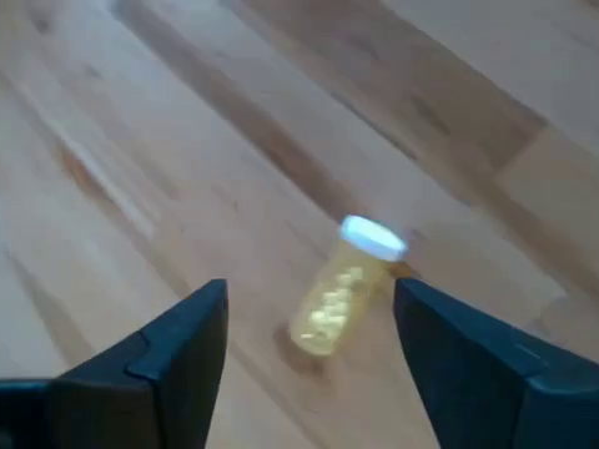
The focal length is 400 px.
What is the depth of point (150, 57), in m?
0.232
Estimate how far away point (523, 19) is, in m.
0.154
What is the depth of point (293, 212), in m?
0.201
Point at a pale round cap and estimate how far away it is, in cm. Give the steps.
Position in the image: (363, 232)
Endpoints: (342, 223), (404, 254)
Size in the image = sqrt((404 - 342)^2 + (254 - 223)^2) = 69 px
Physical size: about 2.9 cm
Distance from the camera = focal length * physical size / size in the image = 400 * 2.9 / 69 = 16.8 cm
